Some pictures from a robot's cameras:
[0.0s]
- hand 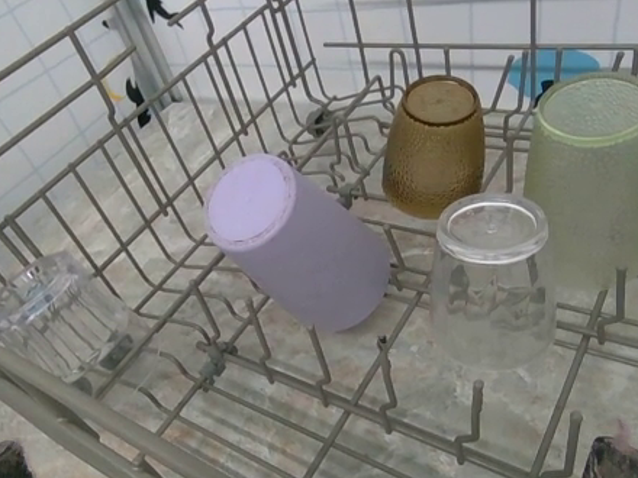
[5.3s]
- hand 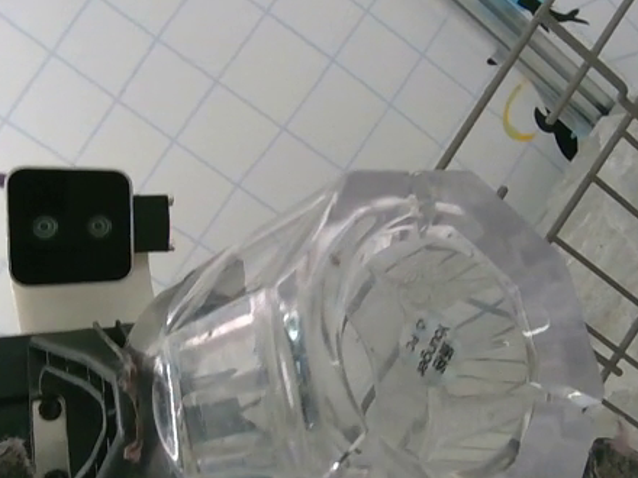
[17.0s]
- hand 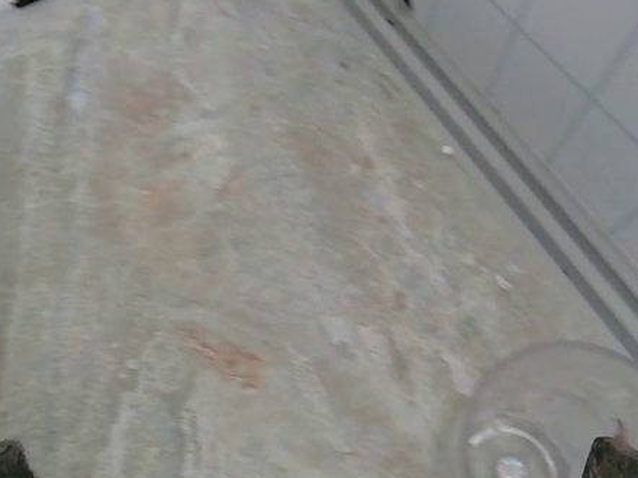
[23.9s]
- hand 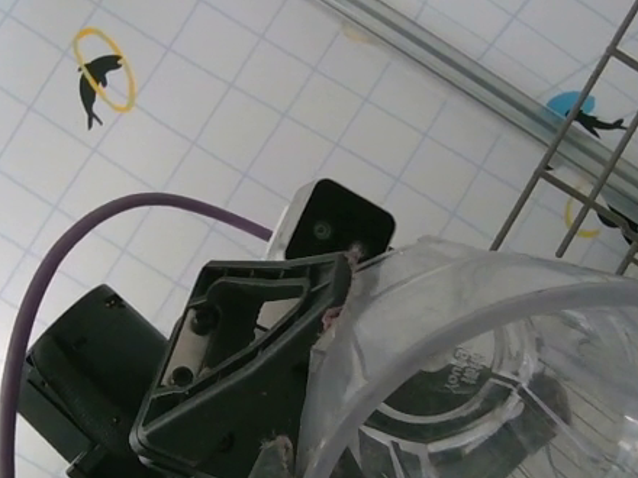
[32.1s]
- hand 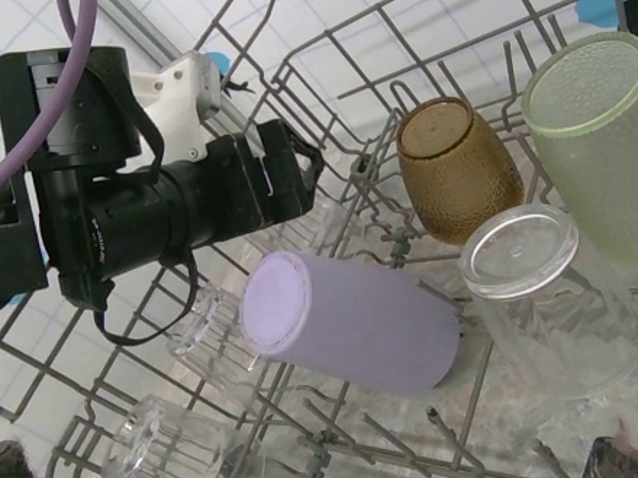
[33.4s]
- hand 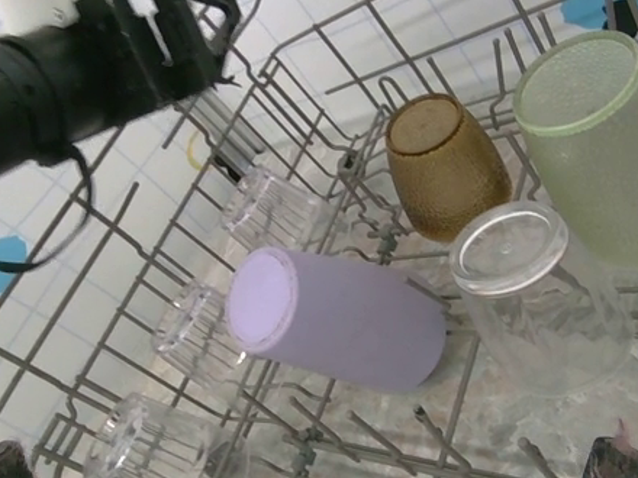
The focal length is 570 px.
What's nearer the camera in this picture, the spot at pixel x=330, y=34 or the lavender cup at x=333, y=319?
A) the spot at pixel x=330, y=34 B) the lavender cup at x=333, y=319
B

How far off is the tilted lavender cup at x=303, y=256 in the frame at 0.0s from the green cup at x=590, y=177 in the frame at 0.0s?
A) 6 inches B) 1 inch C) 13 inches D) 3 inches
A

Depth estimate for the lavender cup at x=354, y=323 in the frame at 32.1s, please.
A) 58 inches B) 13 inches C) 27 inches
B

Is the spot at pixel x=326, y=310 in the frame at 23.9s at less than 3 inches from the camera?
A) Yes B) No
B

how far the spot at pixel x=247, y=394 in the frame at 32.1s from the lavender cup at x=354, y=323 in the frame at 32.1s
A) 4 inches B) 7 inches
B

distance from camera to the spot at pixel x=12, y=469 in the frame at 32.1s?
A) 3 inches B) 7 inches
A

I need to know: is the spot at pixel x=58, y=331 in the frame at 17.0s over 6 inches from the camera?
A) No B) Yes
B

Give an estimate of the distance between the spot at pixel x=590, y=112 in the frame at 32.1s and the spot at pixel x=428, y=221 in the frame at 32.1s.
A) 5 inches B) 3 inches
A

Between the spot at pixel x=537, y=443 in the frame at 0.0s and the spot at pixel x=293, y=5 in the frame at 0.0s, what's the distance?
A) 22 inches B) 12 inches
A

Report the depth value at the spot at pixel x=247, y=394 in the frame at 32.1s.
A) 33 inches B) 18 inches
B

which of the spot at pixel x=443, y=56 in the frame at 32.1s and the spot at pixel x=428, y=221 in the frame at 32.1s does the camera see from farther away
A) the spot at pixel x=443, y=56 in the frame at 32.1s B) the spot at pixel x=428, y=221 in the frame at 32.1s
A

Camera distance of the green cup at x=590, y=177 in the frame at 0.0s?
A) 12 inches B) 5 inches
A

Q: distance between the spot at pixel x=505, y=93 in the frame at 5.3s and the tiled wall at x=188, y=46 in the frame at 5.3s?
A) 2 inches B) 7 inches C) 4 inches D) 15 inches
D

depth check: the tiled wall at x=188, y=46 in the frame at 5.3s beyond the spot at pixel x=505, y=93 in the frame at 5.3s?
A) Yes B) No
B

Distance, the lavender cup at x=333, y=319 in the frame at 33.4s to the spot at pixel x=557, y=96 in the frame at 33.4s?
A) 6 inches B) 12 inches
A

